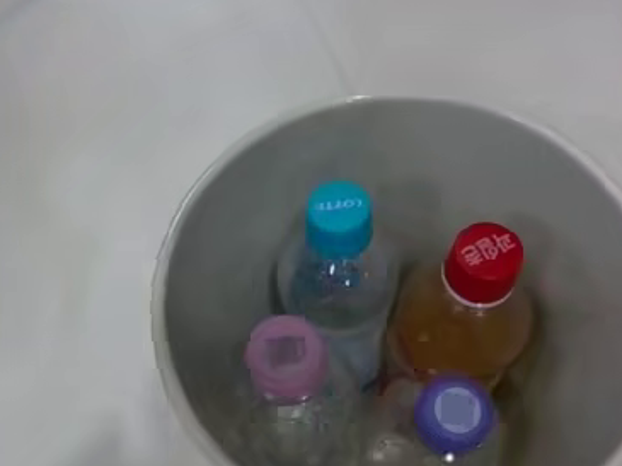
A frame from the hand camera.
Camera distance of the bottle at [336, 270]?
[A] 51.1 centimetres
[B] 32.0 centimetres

B

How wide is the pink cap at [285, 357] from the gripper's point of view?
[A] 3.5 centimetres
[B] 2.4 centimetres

A

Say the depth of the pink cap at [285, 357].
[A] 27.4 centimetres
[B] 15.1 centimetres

A

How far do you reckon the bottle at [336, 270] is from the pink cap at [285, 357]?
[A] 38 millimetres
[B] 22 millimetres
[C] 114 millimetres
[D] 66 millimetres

D

